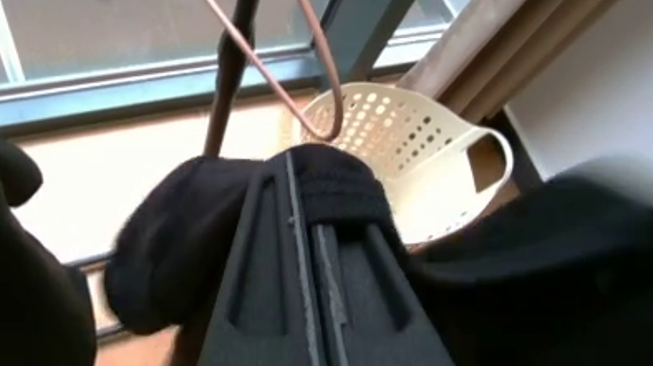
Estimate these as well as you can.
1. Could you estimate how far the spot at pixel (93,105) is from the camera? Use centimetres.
128.2 cm
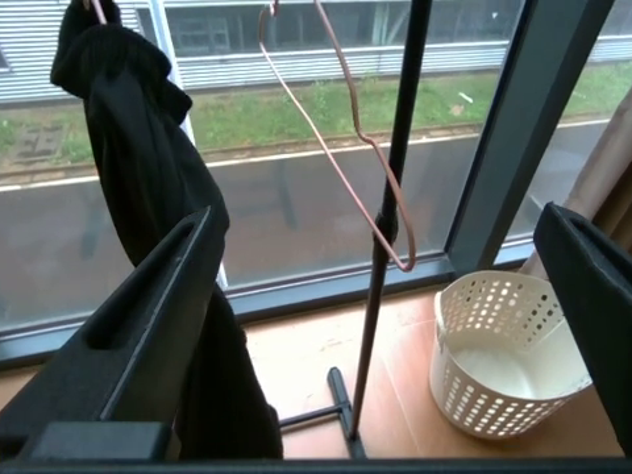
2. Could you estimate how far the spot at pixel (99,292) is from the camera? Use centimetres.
140.1 cm
